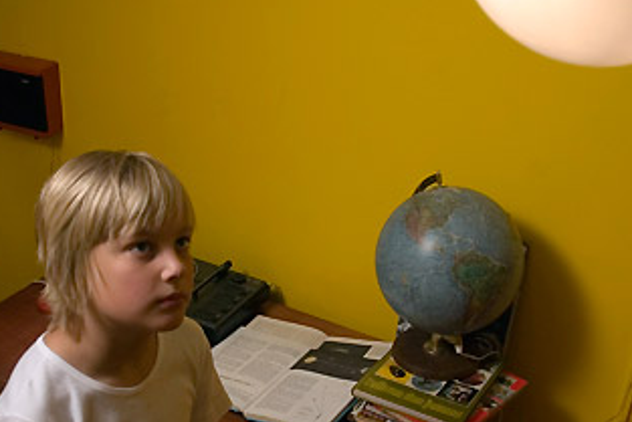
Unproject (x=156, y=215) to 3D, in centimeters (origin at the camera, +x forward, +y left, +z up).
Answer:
(119, 21, -1)

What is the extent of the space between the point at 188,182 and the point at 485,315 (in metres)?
0.98

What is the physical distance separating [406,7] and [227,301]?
0.86 metres

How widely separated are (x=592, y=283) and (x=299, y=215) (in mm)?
748

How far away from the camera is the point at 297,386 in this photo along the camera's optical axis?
212cm

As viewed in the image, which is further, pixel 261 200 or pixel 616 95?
pixel 261 200

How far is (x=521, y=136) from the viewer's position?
2081mm

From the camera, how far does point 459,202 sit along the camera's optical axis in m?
1.94

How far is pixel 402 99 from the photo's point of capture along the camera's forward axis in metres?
2.17

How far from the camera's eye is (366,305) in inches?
95.3

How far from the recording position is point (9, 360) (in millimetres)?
2213

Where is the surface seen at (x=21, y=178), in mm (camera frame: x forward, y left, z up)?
(2806, 925, 103)

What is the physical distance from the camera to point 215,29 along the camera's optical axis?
234 centimetres

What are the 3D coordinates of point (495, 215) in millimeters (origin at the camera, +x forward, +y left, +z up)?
(1945, -372, -11)

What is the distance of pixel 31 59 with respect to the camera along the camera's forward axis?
8.57ft

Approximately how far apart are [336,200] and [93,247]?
121 centimetres

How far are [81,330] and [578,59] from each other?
80cm

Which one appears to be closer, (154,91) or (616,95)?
(616,95)

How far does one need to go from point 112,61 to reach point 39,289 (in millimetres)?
671

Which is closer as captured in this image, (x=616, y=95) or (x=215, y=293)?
(x=616, y=95)

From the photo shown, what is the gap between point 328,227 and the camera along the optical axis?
7.85 feet
